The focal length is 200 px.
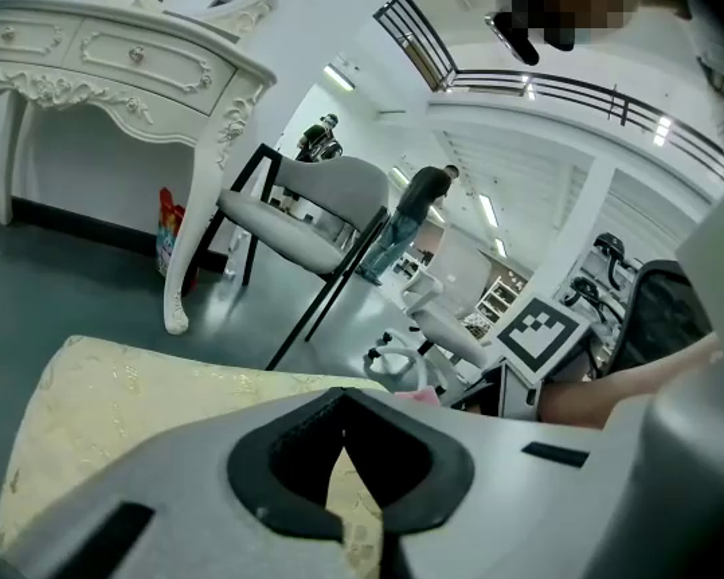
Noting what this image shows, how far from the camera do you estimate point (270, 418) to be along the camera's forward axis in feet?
0.225

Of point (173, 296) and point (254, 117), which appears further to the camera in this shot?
point (254, 117)

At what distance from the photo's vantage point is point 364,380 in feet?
0.790

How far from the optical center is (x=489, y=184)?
332.2cm

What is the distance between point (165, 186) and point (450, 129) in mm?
3266

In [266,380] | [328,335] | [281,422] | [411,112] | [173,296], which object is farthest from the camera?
[411,112]

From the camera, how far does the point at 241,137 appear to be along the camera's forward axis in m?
0.572

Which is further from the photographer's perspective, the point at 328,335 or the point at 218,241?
the point at 328,335

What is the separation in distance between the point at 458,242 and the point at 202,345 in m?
1.388

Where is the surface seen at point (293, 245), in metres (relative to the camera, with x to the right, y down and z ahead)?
(-0.153, -0.101, 0.430)

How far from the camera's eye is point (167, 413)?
78 millimetres

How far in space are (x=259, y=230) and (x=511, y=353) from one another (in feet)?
1.561

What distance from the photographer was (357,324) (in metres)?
1.353

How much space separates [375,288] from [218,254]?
1.912 meters

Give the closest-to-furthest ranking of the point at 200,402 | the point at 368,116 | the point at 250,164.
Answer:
the point at 200,402
the point at 250,164
the point at 368,116

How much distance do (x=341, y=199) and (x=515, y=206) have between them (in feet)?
13.704

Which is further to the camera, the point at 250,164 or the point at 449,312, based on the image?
the point at 449,312

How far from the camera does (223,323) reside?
65.2 centimetres

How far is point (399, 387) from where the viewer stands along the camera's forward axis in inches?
40.37

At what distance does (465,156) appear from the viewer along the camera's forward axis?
3049mm

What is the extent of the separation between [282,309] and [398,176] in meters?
5.019

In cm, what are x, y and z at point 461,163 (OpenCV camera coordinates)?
(193.7, -237.4, 331.4)

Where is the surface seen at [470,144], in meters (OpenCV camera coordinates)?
(1.790, -2.288, 2.644)
